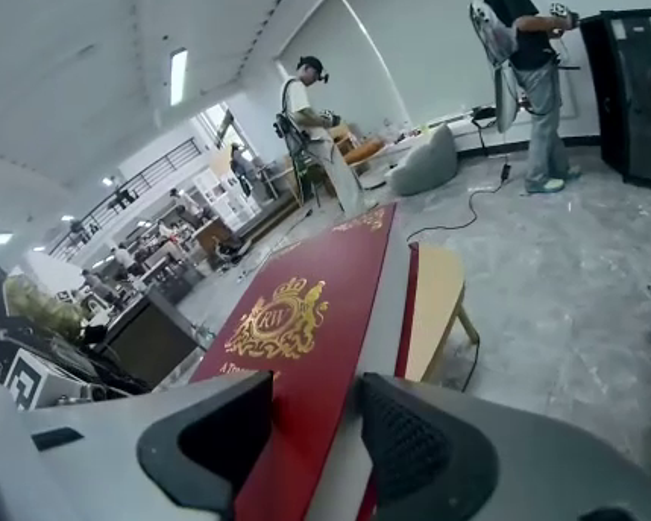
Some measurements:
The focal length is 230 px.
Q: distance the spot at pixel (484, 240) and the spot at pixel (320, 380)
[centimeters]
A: About 154 centimeters apart.
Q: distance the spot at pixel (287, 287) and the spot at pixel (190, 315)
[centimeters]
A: About 374 centimeters apart.
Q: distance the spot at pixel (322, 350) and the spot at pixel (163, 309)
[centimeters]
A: About 216 centimeters apart.
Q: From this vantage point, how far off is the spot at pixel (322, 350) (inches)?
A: The spot at pixel (322, 350) sits about 4 inches away.
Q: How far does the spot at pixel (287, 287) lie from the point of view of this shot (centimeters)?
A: It's about 13 centimeters away.
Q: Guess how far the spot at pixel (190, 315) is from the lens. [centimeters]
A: Somewhere near 316 centimeters.
